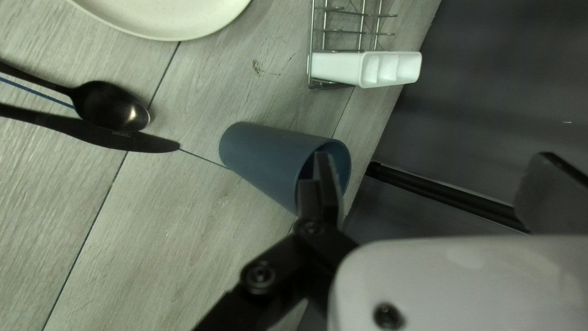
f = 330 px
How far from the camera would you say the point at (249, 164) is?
Approximately 0.351 metres.
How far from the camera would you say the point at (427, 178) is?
Approximately 0.692 metres.
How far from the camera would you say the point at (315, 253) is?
Approximately 0.100 metres.
